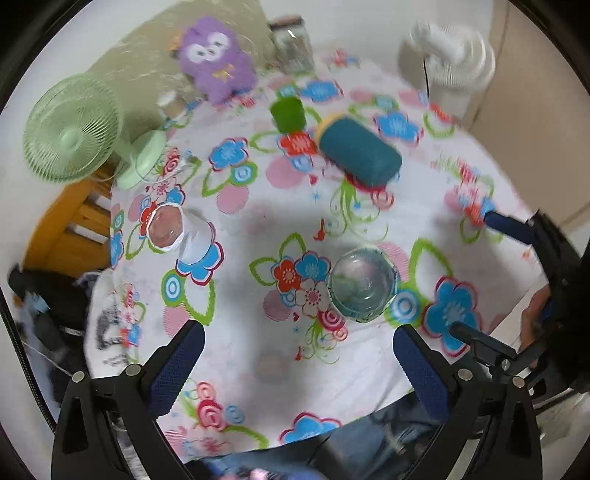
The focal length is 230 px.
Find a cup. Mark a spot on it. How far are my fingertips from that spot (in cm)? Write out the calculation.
Where the fingertips would meet: pixel (296, 317), depth ~ 13.1 cm
Cup: pixel (363, 284), depth ~ 18.1 cm
Ahead = object depth - fingertip depth = 18.1 - 13.1 = 5.0 cm
Right of the fingertips ~ 5.5 cm
Down from the fingertips ~ -1.3 cm
Total distance = sqrt(ahead**2 + right**2 + down**2) = sqrt(5.0**2 + 5.5**2 + (-1.3)**2) = 7.5 cm
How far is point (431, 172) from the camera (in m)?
0.265
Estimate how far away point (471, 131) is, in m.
0.294
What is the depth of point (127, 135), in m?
0.350
